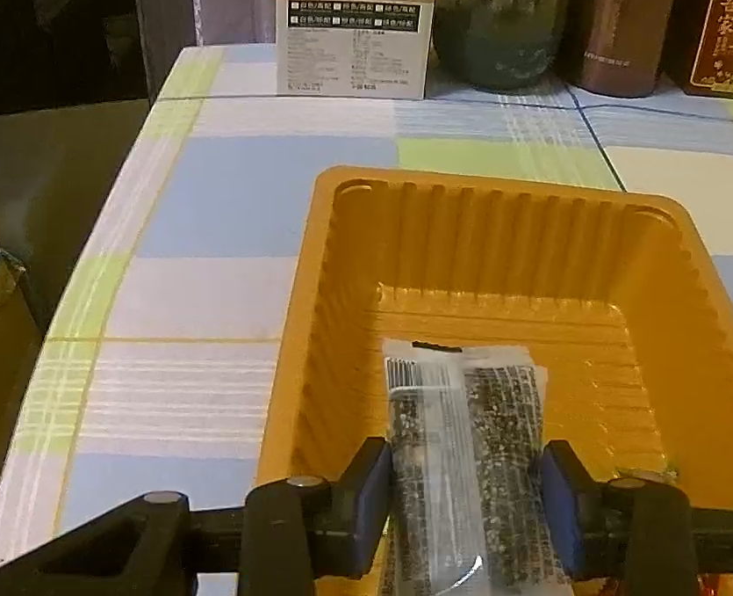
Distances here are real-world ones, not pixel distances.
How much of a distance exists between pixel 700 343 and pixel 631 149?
273 millimetres

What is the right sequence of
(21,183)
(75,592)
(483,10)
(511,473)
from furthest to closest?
(21,183) > (483,10) > (511,473) > (75,592)

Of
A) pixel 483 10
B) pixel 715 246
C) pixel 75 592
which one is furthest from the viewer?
pixel 483 10

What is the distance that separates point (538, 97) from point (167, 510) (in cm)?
56.0

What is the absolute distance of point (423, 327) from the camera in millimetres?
361

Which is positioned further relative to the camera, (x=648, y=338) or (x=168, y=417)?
(x=648, y=338)

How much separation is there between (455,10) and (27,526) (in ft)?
1.69

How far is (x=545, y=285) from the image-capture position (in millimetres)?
375

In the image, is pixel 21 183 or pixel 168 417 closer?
pixel 168 417

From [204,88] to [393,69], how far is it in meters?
0.17

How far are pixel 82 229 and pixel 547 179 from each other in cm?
67.6

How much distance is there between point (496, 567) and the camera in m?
0.13

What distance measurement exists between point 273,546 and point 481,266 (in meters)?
0.30

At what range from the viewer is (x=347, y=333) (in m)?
0.32

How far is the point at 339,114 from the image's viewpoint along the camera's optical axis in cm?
53.5

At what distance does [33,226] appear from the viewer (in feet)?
2.86

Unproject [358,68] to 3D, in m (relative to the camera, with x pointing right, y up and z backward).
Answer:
(-0.011, 0.195, -0.539)

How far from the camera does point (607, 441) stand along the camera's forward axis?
0.999ft

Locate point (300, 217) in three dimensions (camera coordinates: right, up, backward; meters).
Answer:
(-0.044, 0.053, -0.433)

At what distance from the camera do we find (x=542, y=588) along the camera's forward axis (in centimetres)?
13.0

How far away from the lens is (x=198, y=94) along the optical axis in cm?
56.2

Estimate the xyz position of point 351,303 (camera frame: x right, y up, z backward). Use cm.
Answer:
(-0.8, -0.3, -34.1)

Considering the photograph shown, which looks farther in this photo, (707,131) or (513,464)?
(707,131)
